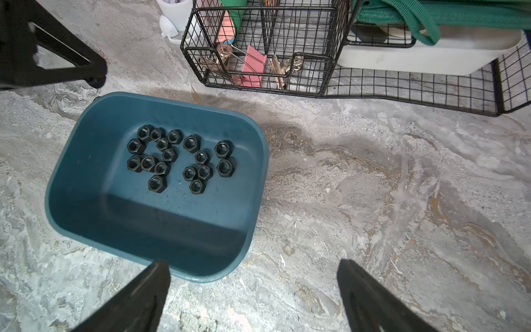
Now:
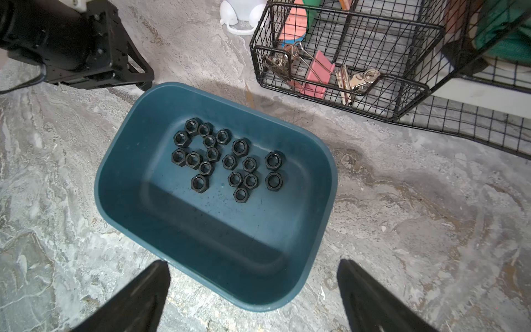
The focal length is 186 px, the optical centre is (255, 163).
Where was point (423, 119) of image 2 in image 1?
[346, 89]
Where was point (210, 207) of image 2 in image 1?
[170, 204]
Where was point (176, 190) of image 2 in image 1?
[135, 196]
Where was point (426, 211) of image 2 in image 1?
[360, 167]
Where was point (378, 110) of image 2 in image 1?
[310, 89]
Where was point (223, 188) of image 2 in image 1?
[180, 184]
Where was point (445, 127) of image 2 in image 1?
[364, 93]
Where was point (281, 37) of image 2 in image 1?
[220, 40]
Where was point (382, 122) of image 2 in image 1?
[314, 98]
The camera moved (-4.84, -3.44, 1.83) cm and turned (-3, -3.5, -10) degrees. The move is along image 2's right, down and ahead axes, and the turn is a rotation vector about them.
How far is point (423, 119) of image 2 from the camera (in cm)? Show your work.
Match in image 1: (346, 89)
Lens distortion: small
With the camera's turn undone = (346, 89) rotated by (3, 3.5, 10) degrees = (376, 94)
Shift in x = 376 - 423 = -47 px
Pixels from centre = 376 - 255 = 121 px
Depth = (focal length × move right - pixels from centre × move ahead) / shift = (186 × (-4.84) - 121 × 1.83) / (-47) = (-900.24 - 221.43) / (-47) = -1121.67 / (-47) = 23.9 cm
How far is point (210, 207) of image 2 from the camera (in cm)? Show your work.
Match in image 1: (170, 204)
Lens distortion: small
With the camera's turn undone = (170, 204) rotated by (3, 3.5, 10) degrees = (179, 179)
Shift in x = 179 - 210 = -31 px
Pixels from centre = 179 - 255 = -76 px
Depth = (focal length × move right - pixels from centre × move ahead) / shift = (186 × (-4.84) - (-76) × 1.83) / (-31) = (-900.24 - (-139.08)) / (-31) = -761.16 / (-31) = 24.6 cm
